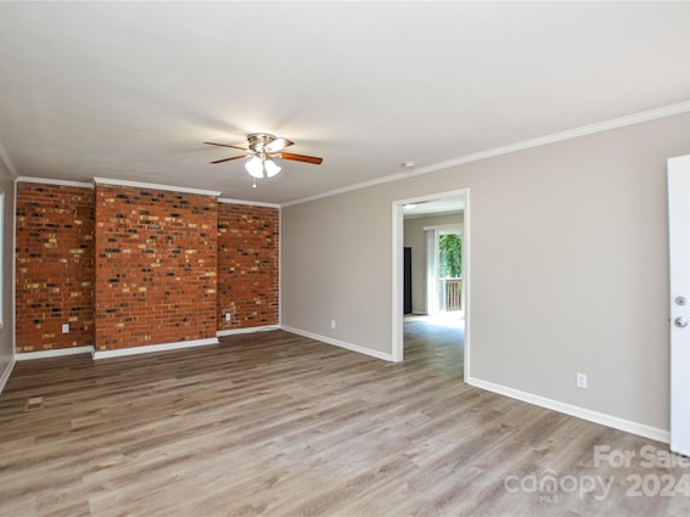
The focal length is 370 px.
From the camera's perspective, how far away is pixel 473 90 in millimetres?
2480

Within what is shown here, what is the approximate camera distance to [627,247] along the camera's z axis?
9.85ft

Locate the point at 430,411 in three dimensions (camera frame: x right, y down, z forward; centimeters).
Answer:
(75, 136, 331)

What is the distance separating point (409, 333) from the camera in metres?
6.92

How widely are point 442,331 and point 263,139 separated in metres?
5.35

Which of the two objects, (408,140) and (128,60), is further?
(408,140)

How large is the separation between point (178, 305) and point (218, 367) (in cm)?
150

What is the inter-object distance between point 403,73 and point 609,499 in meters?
2.71

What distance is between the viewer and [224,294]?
21.3 feet

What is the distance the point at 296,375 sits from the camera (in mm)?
4295

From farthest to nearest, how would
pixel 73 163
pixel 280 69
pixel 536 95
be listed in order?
pixel 73 163 > pixel 536 95 > pixel 280 69

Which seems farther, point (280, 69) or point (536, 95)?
point (536, 95)

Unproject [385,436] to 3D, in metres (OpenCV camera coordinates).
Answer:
(0.30, 1.35, 2.84)

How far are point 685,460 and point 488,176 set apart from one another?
8.78ft

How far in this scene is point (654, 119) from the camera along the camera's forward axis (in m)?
2.89

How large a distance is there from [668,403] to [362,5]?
3.33 metres

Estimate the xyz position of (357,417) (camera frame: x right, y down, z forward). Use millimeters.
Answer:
(97, 1357, 3157)

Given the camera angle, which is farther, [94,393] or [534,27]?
[94,393]

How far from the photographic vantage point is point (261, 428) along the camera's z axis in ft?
9.56

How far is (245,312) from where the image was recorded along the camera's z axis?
673cm

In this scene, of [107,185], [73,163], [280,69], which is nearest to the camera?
[280,69]

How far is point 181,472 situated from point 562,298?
3.28 m

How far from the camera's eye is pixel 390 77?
228 centimetres
